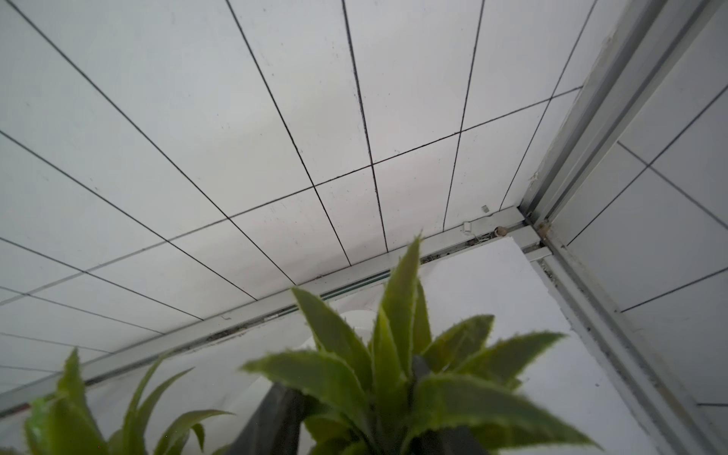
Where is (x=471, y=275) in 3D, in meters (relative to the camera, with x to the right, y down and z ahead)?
(0.130, 0.050, 0.283)

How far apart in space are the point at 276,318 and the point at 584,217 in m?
0.356

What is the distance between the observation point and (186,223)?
0.211 metres

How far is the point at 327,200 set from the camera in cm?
23.0

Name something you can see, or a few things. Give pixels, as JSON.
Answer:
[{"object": "crown", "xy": [393, 355]}]

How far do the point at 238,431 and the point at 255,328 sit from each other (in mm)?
95

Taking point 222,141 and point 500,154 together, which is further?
point 500,154

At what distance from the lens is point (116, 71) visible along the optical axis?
126 millimetres

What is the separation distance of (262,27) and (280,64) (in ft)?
0.057

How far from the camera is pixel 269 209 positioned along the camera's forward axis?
0.720 feet

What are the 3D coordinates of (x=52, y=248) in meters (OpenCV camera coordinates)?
(-0.233, 0.015, 0.196)

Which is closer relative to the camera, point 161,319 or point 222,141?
point 222,141

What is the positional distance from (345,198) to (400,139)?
68 millimetres

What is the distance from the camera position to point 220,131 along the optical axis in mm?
161

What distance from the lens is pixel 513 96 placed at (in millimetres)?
197

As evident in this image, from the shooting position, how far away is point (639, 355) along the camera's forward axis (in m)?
0.242

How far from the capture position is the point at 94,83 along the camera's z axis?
5.02 inches

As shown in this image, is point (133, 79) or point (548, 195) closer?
point (133, 79)
